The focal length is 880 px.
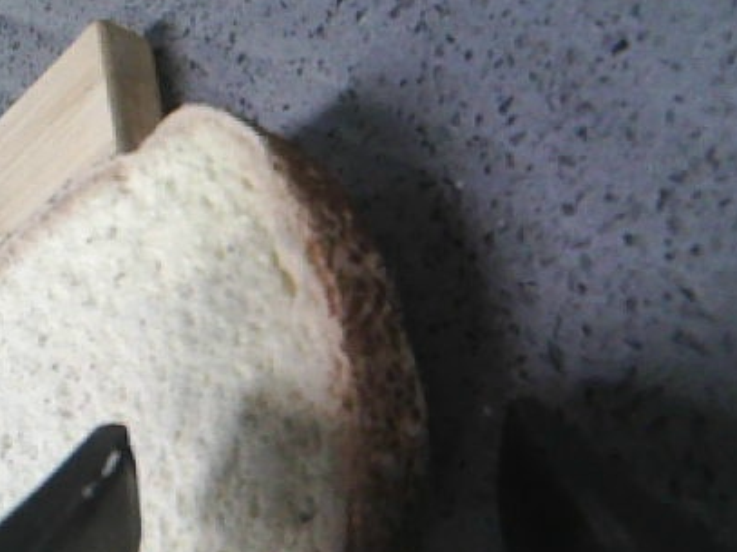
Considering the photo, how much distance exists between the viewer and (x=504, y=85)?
0.155 meters

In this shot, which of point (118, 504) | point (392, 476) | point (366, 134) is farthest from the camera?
point (366, 134)

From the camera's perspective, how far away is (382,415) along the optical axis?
123 millimetres

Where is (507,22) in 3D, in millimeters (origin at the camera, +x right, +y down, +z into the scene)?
(25, -45, 157)

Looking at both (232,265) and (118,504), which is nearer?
(118,504)

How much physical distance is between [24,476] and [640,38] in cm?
13.3

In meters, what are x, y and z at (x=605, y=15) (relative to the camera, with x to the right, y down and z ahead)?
(0.038, -0.042, 0.145)

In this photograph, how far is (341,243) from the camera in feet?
0.438

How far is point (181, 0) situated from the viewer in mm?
226

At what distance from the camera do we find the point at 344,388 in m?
0.121

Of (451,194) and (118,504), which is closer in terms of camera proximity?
(118,504)

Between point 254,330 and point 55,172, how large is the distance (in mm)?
107

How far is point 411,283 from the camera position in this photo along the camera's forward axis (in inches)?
6.26

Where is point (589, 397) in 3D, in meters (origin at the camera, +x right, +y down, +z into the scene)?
(0.032, 0.018, 0.134)

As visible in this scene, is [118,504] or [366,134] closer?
[118,504]

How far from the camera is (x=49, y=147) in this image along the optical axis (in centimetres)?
21.9

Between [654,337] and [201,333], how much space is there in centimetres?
6.8

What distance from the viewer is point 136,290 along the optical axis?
15.5 centimetres

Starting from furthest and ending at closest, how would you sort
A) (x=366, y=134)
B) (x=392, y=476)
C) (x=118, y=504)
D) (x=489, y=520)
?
(x=366, y=134) > (x=489, y=520) > (x=392, y=476) > (x=118, y=504)

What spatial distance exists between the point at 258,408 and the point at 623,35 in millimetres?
82

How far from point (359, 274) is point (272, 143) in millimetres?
28

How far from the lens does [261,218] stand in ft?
0.455
